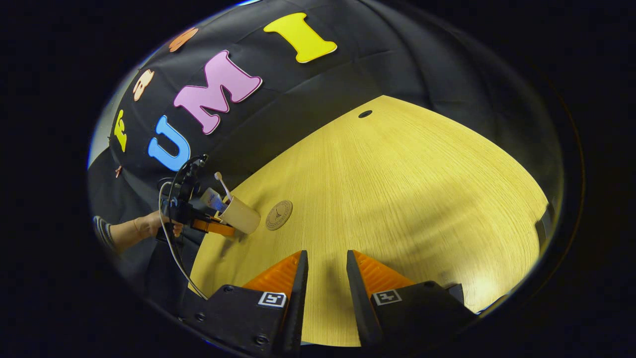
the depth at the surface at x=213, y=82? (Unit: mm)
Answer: 401 millimetres
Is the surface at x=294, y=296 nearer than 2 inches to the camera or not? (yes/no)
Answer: no
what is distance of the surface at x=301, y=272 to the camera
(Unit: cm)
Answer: 10.4 centimetres
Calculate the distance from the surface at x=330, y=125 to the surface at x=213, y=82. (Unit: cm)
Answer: 54.1 centimetres
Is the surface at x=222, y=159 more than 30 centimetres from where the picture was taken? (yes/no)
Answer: yes
